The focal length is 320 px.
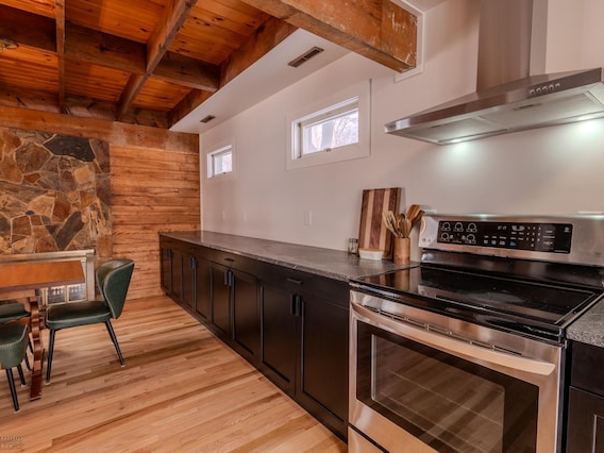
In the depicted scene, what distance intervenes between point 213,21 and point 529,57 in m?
2.03

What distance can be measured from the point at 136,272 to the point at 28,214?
1387 mm

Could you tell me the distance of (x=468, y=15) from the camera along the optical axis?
1.73m

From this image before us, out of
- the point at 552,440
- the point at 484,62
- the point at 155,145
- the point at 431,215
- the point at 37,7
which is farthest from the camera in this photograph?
the point at 155,145

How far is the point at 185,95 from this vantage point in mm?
3923

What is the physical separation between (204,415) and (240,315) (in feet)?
2.53

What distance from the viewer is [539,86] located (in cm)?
106

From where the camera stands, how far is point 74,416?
6.41 ft

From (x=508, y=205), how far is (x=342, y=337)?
105cm

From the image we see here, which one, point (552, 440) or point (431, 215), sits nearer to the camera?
point (552, 440)

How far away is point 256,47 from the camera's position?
241 centimetres

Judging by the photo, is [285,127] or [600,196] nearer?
[600,196]

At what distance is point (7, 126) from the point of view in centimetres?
365

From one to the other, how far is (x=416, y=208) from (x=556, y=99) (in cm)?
91

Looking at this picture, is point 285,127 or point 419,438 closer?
point 419,438

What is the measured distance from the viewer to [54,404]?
207cm

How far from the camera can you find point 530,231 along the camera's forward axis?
1468 millimetres

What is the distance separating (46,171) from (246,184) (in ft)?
7.69

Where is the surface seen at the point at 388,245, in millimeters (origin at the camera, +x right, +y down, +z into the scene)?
(565, 121, 2111)

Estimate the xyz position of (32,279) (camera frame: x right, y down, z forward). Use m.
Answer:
(-1.80, 0.35, 2.15)

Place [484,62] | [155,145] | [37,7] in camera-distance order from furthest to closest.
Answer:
[155,145] > [37,7] > [484,62]

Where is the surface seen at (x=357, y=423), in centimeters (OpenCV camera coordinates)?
(27, 95, 156)

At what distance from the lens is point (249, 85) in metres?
2.95
